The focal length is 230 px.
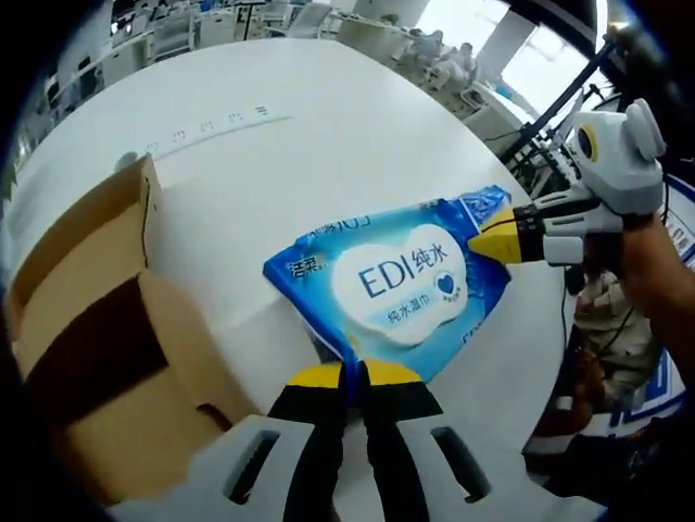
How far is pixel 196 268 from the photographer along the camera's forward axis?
0.157 metres

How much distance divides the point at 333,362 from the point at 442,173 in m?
0.316

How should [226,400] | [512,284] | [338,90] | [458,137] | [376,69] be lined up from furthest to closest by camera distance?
[376,69] > [458,137] > [338,90] > [512,284] > [226,400]

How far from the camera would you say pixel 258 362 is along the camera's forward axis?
14.5cm

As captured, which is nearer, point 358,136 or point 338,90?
point 358,136

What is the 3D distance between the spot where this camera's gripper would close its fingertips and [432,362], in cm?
5.2

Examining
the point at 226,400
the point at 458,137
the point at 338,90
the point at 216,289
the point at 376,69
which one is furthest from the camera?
the point at 376,69

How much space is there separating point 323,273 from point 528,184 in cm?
211.4

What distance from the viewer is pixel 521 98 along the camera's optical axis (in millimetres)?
2312

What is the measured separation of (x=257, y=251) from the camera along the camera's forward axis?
18.1cm

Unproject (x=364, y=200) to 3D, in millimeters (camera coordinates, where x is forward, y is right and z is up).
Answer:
(241, 9, 63)

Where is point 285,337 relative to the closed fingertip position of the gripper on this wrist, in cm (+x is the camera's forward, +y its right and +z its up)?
(3.6, -5.0, -0.8)

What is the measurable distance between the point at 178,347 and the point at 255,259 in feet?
0.324

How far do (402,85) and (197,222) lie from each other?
1.967ft

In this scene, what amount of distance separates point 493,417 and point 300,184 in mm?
332

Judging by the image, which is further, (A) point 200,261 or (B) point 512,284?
(B) point 512,284

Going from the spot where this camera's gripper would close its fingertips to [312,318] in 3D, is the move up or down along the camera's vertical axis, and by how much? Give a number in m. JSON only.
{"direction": "up", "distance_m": 0.021}

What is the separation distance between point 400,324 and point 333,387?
0.058 m

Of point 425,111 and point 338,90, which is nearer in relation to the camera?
point 338,90

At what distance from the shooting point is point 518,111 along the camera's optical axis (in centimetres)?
159.3

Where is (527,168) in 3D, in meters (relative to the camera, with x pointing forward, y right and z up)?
(1.462, 1.490, 0.791)

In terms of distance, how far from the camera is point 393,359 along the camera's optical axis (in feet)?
0.391

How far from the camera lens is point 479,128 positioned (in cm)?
162.3

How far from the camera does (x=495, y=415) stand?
0.576 feet

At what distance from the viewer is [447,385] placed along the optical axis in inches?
7.05

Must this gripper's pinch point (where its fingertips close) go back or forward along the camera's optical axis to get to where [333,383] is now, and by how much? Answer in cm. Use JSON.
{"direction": "back", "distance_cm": 3.9}

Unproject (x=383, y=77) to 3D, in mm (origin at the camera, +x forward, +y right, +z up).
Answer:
(471, 76, 486)
